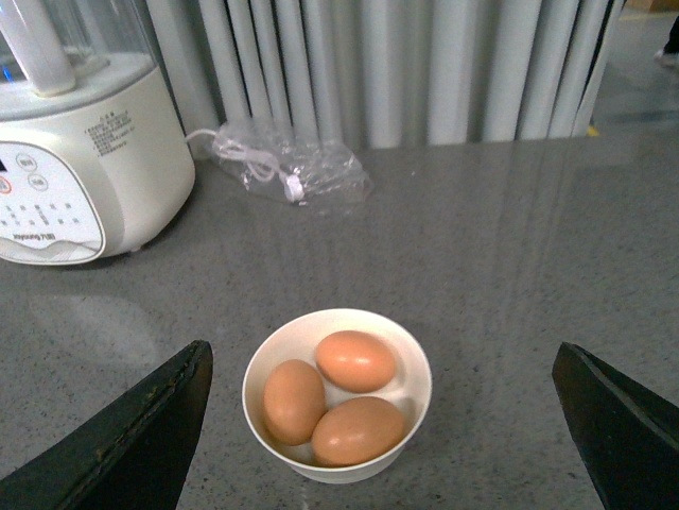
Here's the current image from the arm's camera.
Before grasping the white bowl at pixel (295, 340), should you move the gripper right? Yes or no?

no

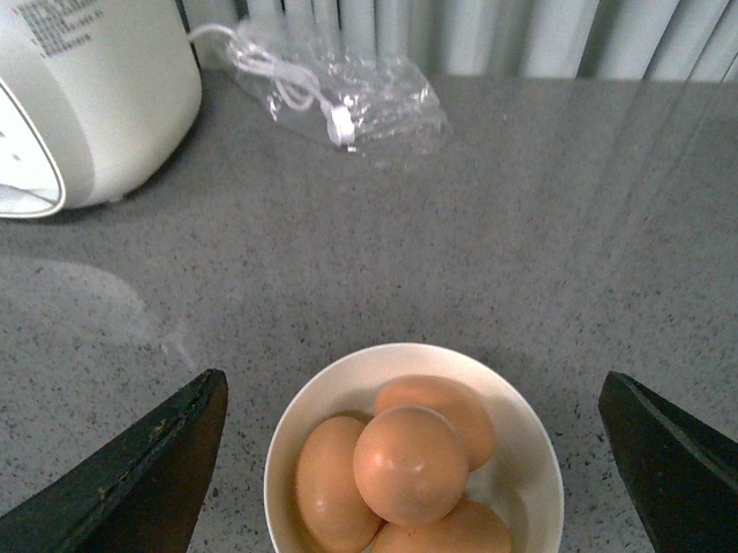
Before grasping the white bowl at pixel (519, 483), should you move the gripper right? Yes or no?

yes

